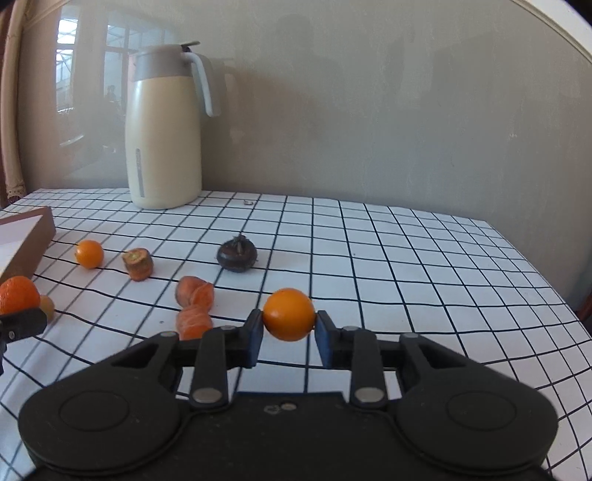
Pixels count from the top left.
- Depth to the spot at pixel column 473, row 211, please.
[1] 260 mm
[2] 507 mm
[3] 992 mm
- 2
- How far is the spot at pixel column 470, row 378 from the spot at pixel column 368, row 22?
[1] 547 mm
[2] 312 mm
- 1
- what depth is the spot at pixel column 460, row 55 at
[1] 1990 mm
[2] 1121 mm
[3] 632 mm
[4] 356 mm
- 4
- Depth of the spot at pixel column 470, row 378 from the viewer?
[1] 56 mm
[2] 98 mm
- 1
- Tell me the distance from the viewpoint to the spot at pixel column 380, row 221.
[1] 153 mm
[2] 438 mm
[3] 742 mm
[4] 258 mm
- 2
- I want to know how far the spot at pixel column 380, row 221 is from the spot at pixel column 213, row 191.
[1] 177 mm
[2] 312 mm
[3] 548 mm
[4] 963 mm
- 2
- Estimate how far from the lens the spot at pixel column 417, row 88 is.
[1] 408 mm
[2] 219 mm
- 1
